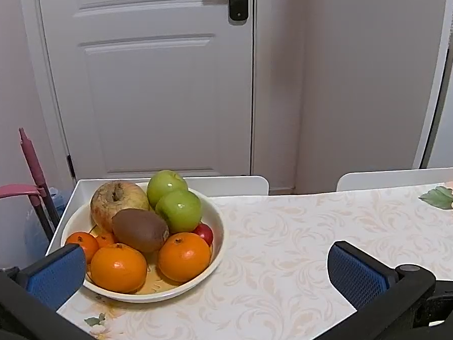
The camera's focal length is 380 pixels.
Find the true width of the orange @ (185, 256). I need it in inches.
2.2 in.
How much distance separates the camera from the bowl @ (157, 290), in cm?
39.1 cm.
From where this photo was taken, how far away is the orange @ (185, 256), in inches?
15.1 in.
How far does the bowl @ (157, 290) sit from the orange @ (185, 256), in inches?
2.1 in.
